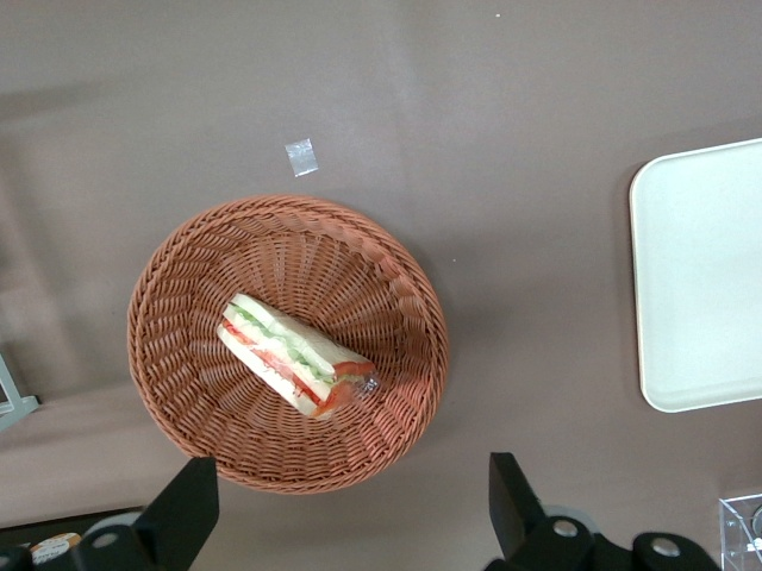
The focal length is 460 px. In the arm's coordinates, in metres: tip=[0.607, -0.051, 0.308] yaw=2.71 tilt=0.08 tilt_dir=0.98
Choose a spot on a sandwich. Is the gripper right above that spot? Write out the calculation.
Sandwich: at (293, 355)
Where the gripper would land: (373, 274)
Offset right in the picture ≈ -0.066 m
Offset up in the picture ≈ -0.056 m
Picture right, in the arm's axes = (cos(yaw), sin(yaw)) = (cos(2.71), sin(2.71)) = (-0.908, 0.418)
Picture up, in the arm's axes = (-sin(yaw), cos(yaw)) = (-0.418, -0.908)
Move = offset right × picture right + offset up × picture up = -0.066 × (-0.908, 0.418) + (-0.056) × (-0.418, -0.908) = (0.083, 0.023) m
New position = tip + move = (0.607, -0.051) + (0.083, 0.023) = (0.690, -0.028) m
Distance to move = √(0.083² + 0.023²) = 0.086 m
Lined up (within 0.02 m)? 0.086 ≥ 0.02, so no
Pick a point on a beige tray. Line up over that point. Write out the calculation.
Beige tray: at (704, 273)
Where the gripper would land: (373, 274)
Offset right in the picture ≈ 0.327 m
Offset up in the picture ≈ -0.007 m
Picture right, in the arm's axes = (cos(yaw), sin(yaw)) = (cos(2.71), sin(2.71)) = (-0.908, 0.418)
Picture up, in the arm's axes = (-sin(yaw), cos(yaw)) = (-0.418, -0.908)
Move = offset right × picture right + offset up × picture up = 0.327 × (-0.908, 0.418) + (-0.007) × (-0.418, -0.908) = (-0.294, 0.143) m
New position = tip + move = (0.607, -0.051) + (-0.294, 0.143) = (0.313, 0.092) m
Distance to move = √((-0.294)² + 0.143²) = 0.327 m
Lined up already (within 0.02 m)? 0.327 ≥ 0.02, so no
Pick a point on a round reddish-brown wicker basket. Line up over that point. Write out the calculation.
Round reddish-brown wicker basket: at (179, 297)
Where the gripper would land: (373, 274)
Offset right in the picture ≈ -0.181 m
Offset up in the picture ≈ -0.018 m
Picture right, in the arm's axes = (cos(yaw), sin(yaw)) = (cos(2.71), sin(2.71)) = (-0.908, 0.418)
Picture up, in the arm's axes = (-sin(yaw), cos(yaw)) = (-0.418, -0.908)
Move = offset right × picture right + offset up × picture up = -0.181 × (-0.908, 0.418) + (-0.018) × (-0.418, -0.908) = (0.172, -0.059) m
New position = tip + move = (0.607, -0.051) + (0.172, -0.059) = (0.779, -0.110) m
Distance to move = √(0.172² + (-0.059)²) = 0.182 m
Lined up already (within 0.02 m)? 0.182 ≥ 0.02, so no
